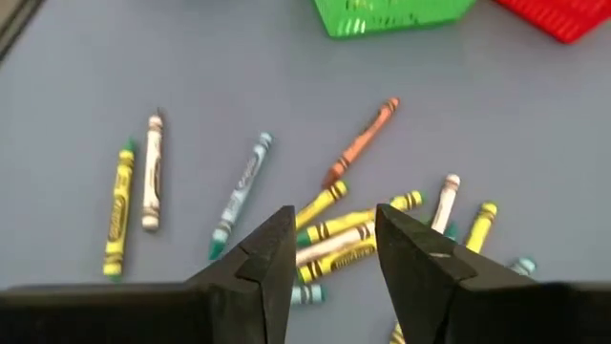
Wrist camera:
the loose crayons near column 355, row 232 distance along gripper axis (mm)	67
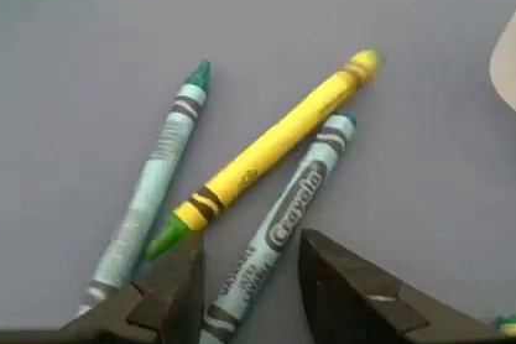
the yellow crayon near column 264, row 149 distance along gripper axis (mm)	17
